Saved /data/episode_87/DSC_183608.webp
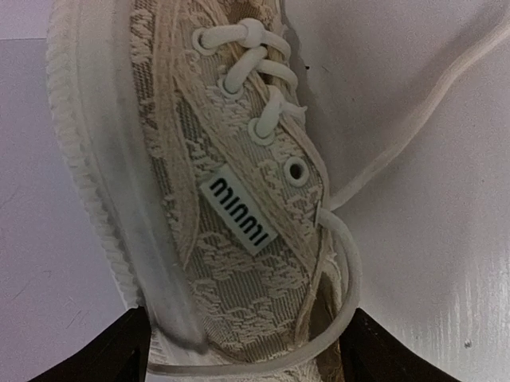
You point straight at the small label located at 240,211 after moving 0.3 cm to the left and 4.7 cm up.
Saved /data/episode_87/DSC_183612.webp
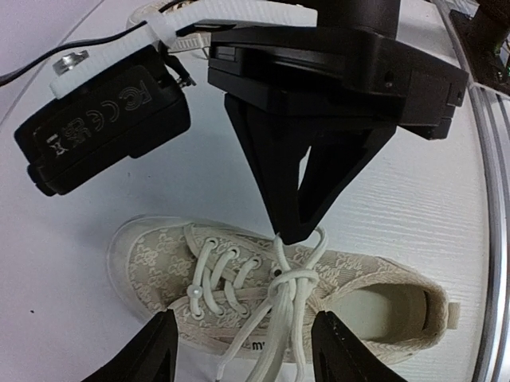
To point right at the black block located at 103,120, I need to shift 3.7 cm to the left and 7.6 cm up.
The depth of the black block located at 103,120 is 6.1 cm.
